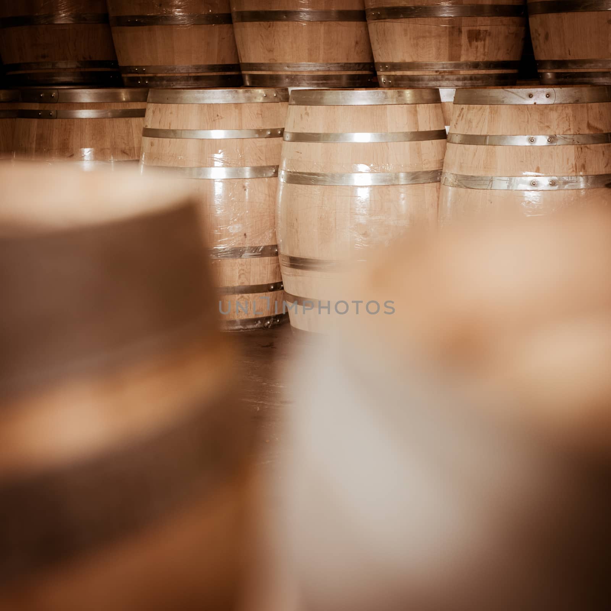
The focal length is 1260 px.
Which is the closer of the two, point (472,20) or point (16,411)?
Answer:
Point (16,411)
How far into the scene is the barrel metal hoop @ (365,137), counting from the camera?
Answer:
4.86 m
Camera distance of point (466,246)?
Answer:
2.68 m
